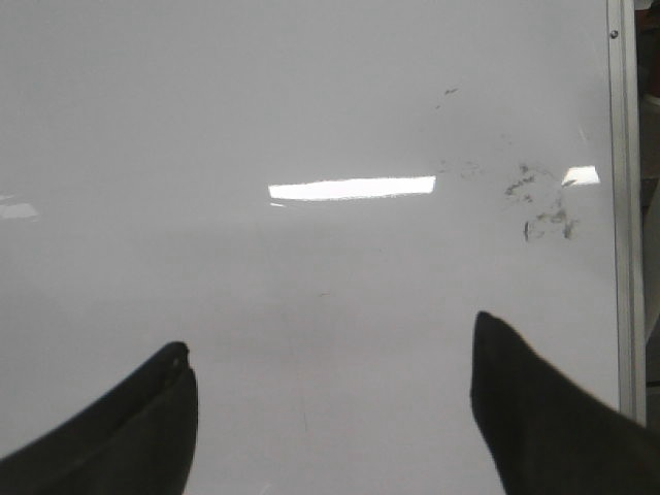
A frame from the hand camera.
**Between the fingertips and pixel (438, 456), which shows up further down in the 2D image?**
pixel (438, 456)

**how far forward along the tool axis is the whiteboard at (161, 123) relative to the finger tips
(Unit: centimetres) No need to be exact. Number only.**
29

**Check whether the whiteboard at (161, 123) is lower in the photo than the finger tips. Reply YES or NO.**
NO

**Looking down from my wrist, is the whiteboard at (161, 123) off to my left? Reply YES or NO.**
YES

